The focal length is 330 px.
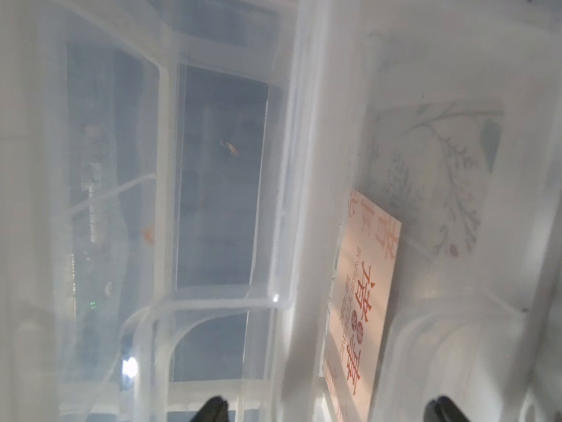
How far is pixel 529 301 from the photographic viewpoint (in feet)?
0.284

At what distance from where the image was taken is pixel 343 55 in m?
0.068

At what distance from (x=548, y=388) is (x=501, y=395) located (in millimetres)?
18

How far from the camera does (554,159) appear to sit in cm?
8.2

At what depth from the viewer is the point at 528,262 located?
0.289ft

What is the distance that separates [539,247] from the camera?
0.277 ft

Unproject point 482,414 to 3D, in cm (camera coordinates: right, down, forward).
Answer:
(6.7, 6.4, 10.0)

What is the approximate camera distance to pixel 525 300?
88 mm

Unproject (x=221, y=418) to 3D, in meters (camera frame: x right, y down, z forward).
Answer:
(-0.015, 0.051, 0.089)

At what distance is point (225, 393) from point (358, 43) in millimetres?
156

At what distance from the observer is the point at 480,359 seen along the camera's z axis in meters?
0.104

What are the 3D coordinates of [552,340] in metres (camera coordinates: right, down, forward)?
(0.073, 0.032, 0.078)

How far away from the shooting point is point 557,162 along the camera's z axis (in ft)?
0.267

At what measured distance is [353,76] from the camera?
7.0cm
